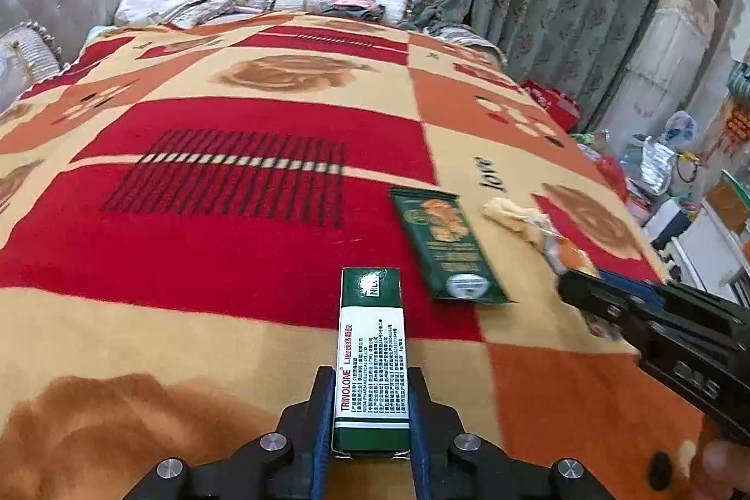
Operator: The green-and-white cardboard box at x=371, y=423 — how wide is it in reality?
Robot: I'd put it at 0.023 meters.
Operator: What's the depth to the green biscuit packet at x=455, y=265?
Robot: 0.183 meters from the camera.
Operator: Between the patterned blanket at x=139, y=250 and the green-and-white cardboard box at x=371, y=423, which is nearer the lens?
Robot: The green-and-white cardboard box sits closer.
